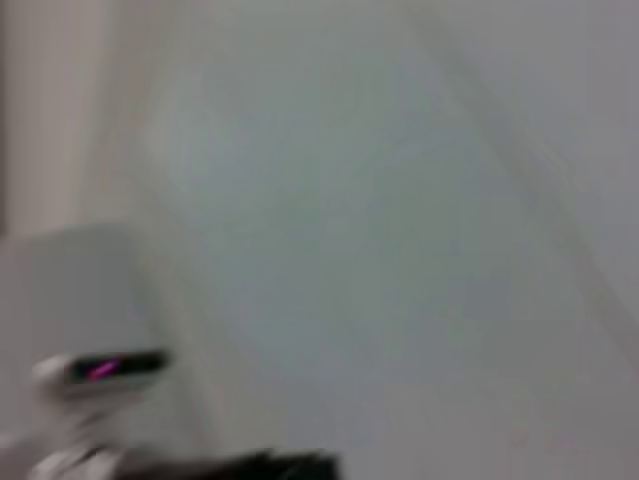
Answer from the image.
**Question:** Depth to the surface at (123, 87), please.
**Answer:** 1318mm

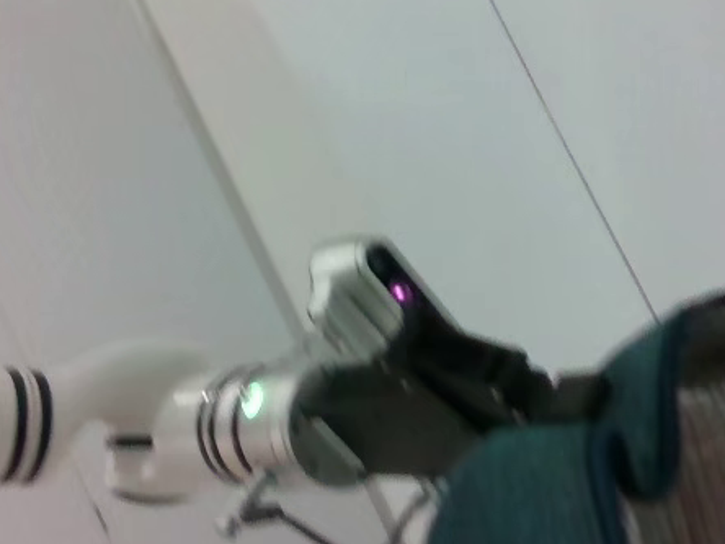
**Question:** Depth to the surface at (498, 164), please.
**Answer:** 827mm

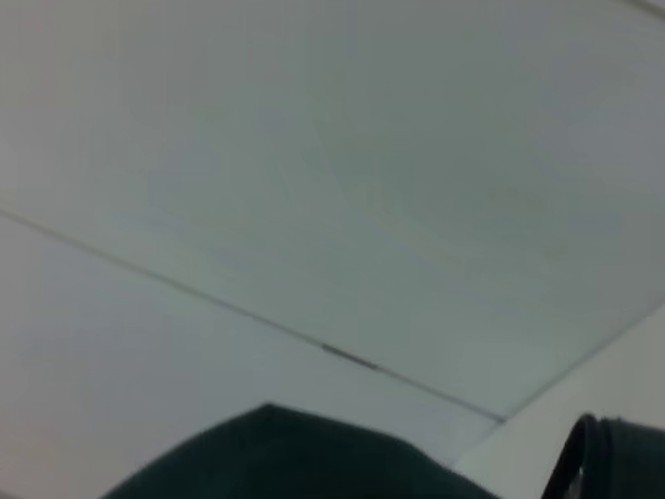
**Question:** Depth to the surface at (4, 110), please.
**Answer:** 572mm

